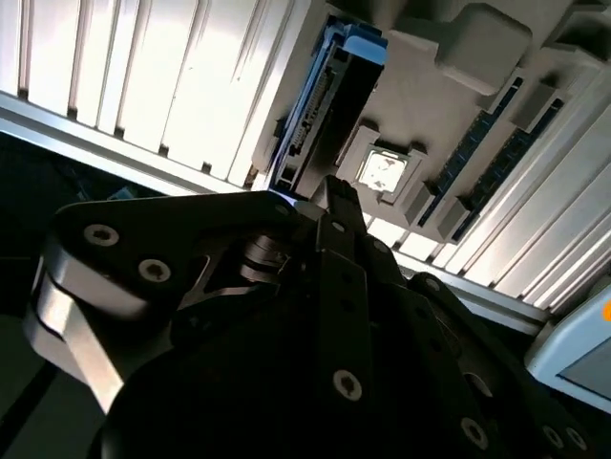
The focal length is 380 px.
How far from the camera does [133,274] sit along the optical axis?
0.229ft

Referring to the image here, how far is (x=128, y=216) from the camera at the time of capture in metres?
0.08

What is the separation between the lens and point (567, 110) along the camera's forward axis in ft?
1.01

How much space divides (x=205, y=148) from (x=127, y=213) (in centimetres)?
26.2

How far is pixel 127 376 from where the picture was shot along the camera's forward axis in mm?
64

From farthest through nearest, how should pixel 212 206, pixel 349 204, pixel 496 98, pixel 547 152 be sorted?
pixel 547 152 → pixel 496 98 → pixel 349 204 → pixel 212 206

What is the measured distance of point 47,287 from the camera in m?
0.07

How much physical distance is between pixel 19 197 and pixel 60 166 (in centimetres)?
21.0

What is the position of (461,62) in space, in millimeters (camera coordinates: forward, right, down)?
(158, 66, -70)

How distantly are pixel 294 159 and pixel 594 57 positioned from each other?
0.22 meters

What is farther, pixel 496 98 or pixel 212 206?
pixel 496 98

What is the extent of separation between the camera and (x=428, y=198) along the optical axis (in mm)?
319

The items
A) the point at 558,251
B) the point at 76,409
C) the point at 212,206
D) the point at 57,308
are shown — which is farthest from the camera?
the point at 76,409

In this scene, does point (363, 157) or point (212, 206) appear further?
point (363, 157)

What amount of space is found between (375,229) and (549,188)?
0.530ft

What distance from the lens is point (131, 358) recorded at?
6.7cm

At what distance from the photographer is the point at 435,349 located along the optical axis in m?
0.09

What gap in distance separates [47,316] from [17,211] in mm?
1532

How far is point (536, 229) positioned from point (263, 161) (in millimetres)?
270

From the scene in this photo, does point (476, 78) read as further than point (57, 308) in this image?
Yes

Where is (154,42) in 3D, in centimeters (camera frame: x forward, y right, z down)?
(28.8, -11.6, -14.2)

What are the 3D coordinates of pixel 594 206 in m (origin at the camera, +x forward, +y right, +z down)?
(0.350, 0.272, -0.020)

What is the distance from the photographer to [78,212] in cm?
7.6
